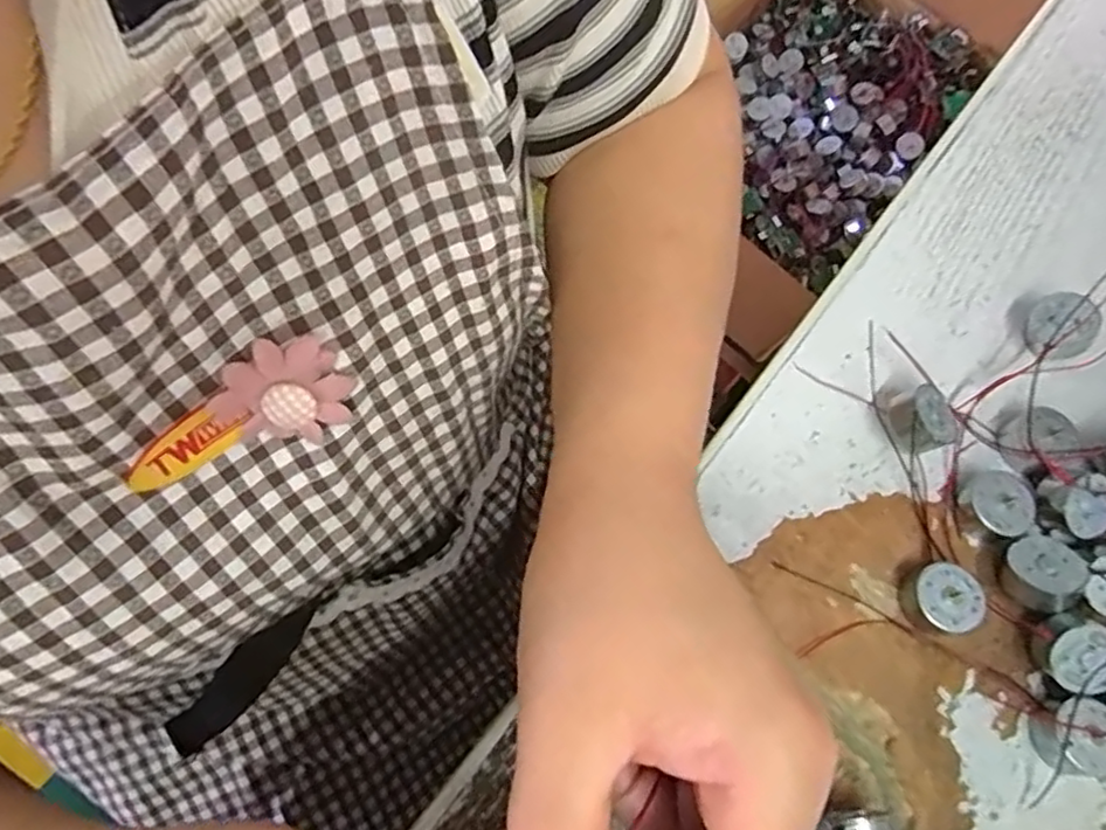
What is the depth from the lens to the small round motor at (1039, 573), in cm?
24.7
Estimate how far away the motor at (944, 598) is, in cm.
24.7
